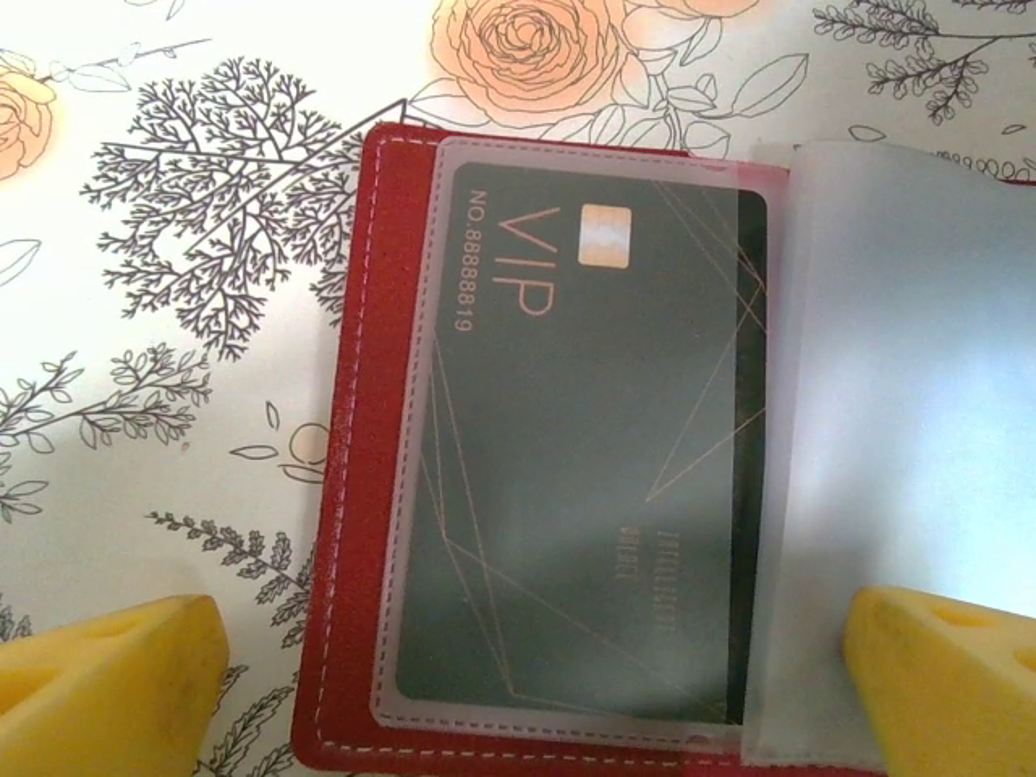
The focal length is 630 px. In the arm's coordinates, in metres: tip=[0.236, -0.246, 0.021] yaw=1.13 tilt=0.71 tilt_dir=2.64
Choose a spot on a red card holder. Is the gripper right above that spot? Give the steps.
Red card holder: at (335, 732)
Where the gripper would land: (535, 620)
Offset right in the image ≈ -0.029 m
Offset up in the image ≈ -0.016 m
Image right, in the arm's axes = (cos(yaw), sin(yaw)) = (cos(1.13), sin(1.13)) = (0.427, 0.904)
Image up, in the arm's axes = (-sin(yaw), cos(yaw)) = (-0.904, 0.427)
Move = offset right × image right + offset up × image up = -0.029 × (0.427, 0.904) + (-0.016) × (-0.904, 0.427) = (0.002, -0.033) m
Goal = tip + move = (0.236, -0.246) + (0.002, -0.033) = (0.238, -0.279) m
Length of the move = √(0.002² + (-0.033)²) = 0.033 m
Lined up (within 0.02 m)? 0.033 ≥ 0.02, so no
